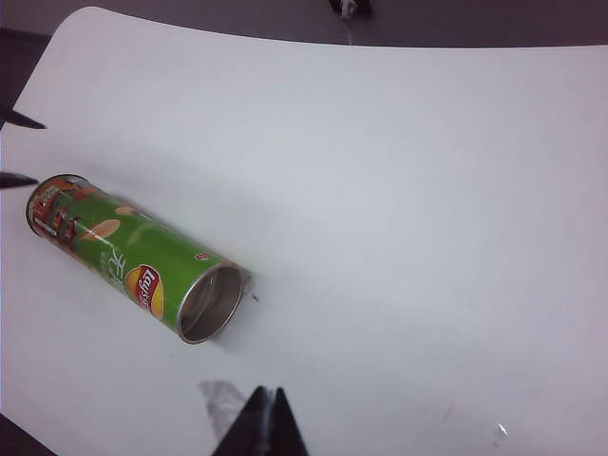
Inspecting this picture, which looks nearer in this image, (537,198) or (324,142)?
(537,198)

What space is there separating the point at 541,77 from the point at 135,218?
1.147 ft

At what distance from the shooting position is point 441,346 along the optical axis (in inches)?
12.17

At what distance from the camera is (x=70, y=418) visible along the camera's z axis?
390mm

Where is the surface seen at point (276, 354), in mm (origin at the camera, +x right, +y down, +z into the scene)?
(-26, 103, 346)

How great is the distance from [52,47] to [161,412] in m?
0.505

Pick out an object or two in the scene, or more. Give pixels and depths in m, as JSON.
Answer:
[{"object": "tub", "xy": [128, 257], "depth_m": 0.332}]

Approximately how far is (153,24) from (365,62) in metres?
0.289

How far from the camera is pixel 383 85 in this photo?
15.63 inches

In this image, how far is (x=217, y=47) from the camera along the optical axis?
1.588 feet

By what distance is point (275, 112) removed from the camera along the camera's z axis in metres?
0.428

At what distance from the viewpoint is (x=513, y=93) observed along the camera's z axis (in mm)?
353

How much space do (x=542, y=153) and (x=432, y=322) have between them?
0.154m

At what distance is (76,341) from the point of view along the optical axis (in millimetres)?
414

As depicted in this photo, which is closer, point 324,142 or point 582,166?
point 582,166

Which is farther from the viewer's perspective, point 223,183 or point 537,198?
point 223,183

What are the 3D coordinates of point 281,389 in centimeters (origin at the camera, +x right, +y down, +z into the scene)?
(-2.2, 12.6, 33.6)

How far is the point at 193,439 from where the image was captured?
0.346 meters
